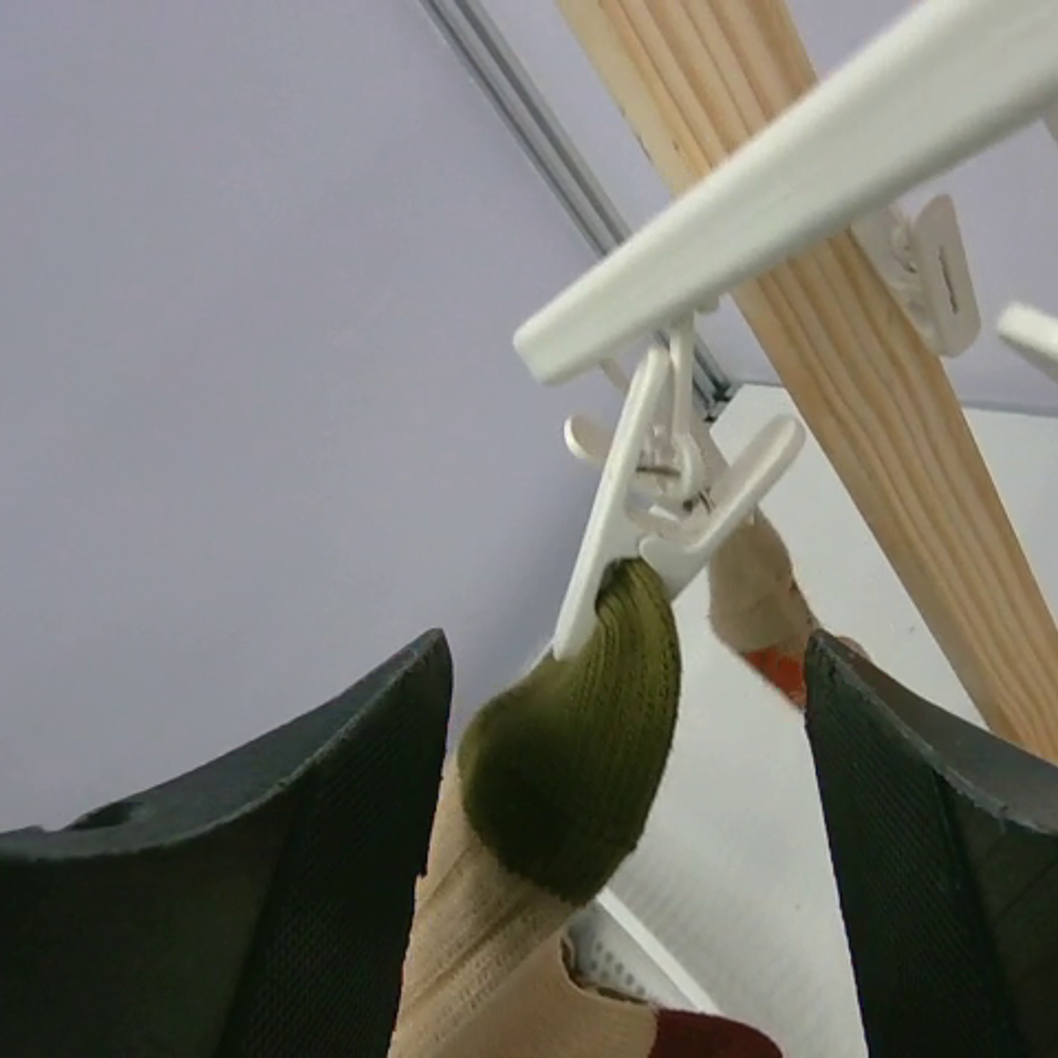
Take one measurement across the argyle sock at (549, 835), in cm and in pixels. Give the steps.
Actual size ≈ 3.3 cm
Edges: (453, 758), (606, 881)
Apparent size = √((606 − 453)² + (881 − 758)²) = 196 px
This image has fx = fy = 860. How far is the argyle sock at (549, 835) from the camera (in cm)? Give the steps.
Depth = focal length × actual size ÷ apparent size = 860 × 3.3 ÷ 196 = 14.5 cm
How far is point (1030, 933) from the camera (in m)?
0.065
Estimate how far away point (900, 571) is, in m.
0.315
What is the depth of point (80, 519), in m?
0.623
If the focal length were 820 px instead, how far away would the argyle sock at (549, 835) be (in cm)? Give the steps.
Depth = focal length × actual size ÷ apparent size = 820 × 3.3 ÷ 196 = 13.8 cm
